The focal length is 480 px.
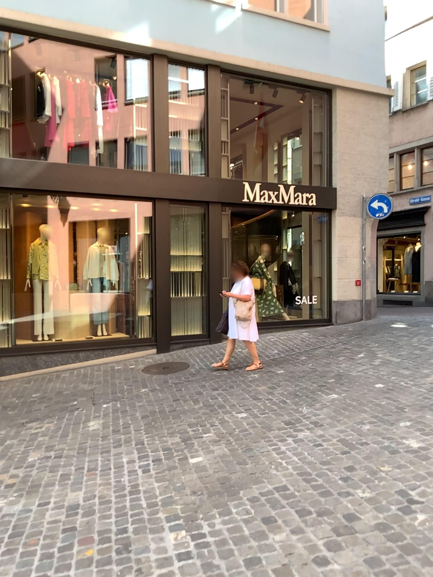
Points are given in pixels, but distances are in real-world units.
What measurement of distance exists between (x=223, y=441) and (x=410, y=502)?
5.52 feet

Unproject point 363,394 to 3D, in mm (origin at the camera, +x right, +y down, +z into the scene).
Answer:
(1485, 1097, 4898)

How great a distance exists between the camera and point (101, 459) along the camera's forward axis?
12.8 ft

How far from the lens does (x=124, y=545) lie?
2584 mm

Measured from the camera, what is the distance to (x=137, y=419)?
495cm

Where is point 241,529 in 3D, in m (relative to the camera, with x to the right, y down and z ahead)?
(0.13, 1.32, 2.62)

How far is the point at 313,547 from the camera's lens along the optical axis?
94.1 inches

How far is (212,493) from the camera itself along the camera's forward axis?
3102 millimetres

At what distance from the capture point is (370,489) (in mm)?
2910

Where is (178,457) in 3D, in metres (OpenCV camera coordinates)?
(-0.31, 1.35, 3.80)

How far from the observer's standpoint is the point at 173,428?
455cm

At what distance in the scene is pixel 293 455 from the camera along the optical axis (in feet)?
11.7

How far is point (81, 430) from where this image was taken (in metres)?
4.73

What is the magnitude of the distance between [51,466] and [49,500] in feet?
2.14
